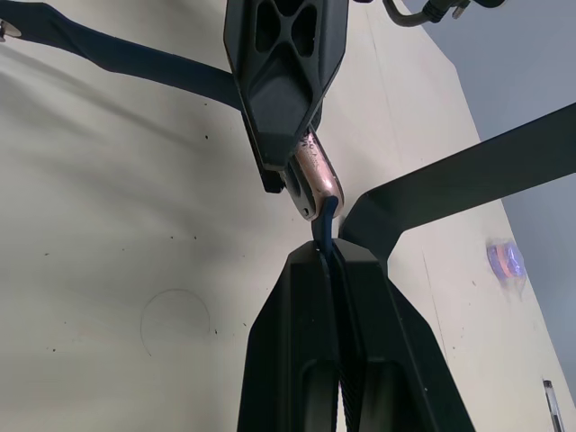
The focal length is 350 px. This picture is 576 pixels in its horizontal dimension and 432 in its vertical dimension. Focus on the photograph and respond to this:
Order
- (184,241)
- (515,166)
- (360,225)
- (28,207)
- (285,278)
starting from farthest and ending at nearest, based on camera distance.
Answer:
(360,225) > (515,166) > (184,241) > (28,207) > (285,278)

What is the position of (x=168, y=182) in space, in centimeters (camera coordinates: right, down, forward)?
(-5.3, -1.4, 15.9)

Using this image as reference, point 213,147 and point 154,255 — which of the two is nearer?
point 154,255

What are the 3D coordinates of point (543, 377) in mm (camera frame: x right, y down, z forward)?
(343, 221, 465)

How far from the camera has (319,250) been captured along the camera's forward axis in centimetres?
8.5

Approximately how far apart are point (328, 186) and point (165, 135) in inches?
4.11

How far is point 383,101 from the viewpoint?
405 millimetres

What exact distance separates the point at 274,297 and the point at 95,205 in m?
0.10

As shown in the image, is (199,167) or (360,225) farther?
(360,225)

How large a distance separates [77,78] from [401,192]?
196 mm

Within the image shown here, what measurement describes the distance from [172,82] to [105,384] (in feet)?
0.34

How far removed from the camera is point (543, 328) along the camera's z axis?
1.835ft

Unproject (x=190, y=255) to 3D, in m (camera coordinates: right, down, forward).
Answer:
(-0.042, 0.018, 0.154)

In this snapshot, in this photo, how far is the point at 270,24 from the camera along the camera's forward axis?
0.280 feet

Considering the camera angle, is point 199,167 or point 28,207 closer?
point 28,207

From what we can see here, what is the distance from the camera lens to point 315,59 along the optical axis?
85 mm

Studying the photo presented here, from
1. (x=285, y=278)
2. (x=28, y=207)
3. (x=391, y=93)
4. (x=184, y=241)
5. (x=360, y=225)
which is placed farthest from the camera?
(x=391, y=93)

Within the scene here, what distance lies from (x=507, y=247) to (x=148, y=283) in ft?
1.62

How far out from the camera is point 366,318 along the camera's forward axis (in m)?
0.06

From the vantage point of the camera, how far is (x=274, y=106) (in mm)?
87

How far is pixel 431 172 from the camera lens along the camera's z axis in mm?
221

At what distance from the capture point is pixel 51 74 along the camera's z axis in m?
0.14

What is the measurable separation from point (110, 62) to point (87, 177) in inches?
1.73
